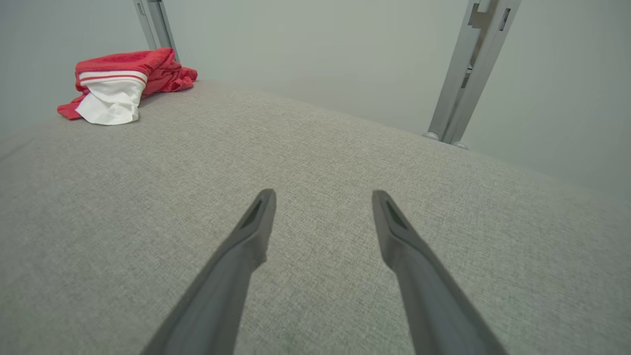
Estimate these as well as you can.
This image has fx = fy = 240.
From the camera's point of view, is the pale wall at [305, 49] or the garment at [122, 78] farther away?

the pale wall

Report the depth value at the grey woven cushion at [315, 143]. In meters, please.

about 0.276 m

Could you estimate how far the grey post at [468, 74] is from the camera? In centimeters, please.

about 48.5 cm

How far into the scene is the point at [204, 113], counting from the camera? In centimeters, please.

about 33.6 cm

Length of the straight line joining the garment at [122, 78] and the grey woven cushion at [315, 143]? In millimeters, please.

about 303 mm

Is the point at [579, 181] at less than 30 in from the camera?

yes

